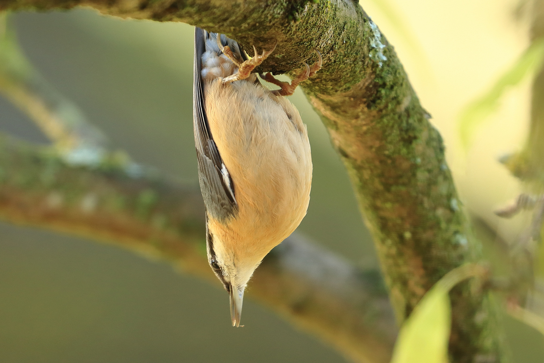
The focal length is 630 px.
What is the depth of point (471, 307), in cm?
27.1
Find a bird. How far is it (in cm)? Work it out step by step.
Position in the image: (247, 160)
Edge pixels: (236, 42), (238, 325)
Apparent size = sqrt((238 - 236)**2 + (325 - 42)**2) = 283 px
Real size ~ 11.2 cm
Distance = focal length * real size / apparent size = 630 * 11.2 / 283 = 24.9 cm
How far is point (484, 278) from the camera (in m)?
0.265
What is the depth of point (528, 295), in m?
0.261
